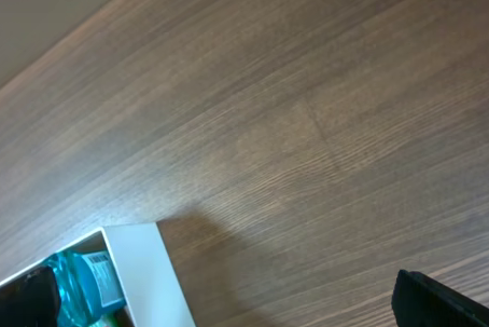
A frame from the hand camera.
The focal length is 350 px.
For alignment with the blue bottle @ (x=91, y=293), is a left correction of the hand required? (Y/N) Y
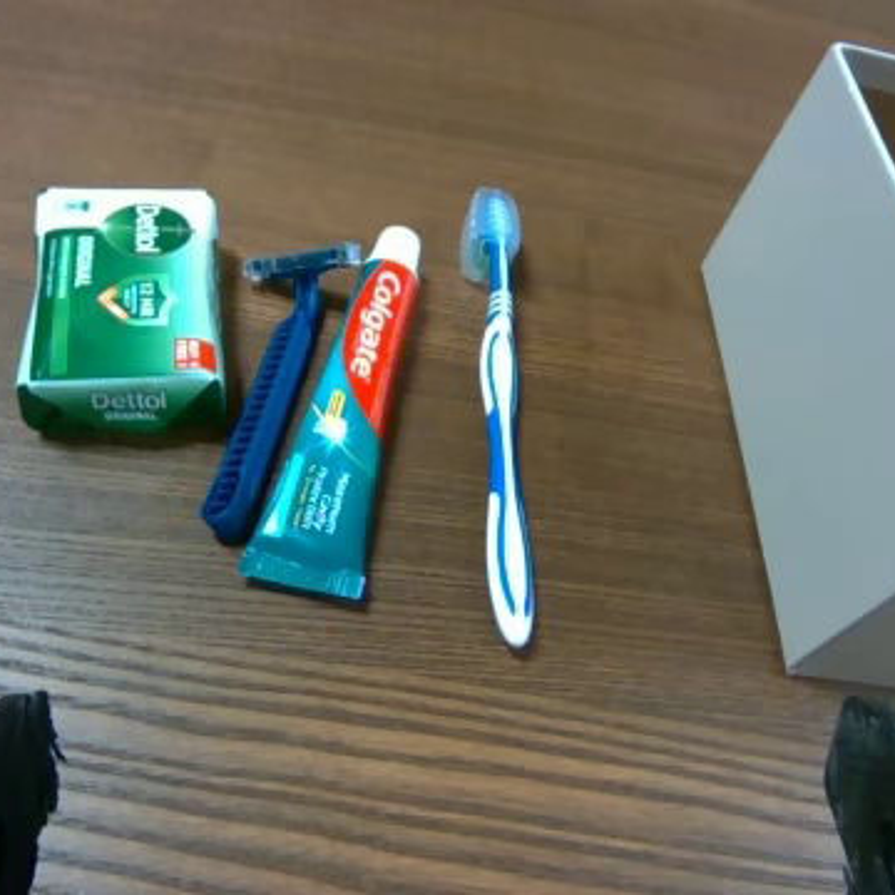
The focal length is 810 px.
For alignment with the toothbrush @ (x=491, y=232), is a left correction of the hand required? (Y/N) N
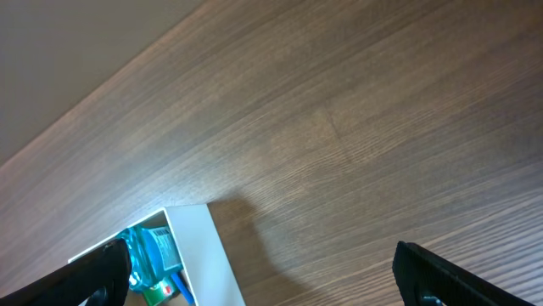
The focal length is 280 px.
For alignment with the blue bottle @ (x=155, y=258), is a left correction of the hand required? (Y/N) Y
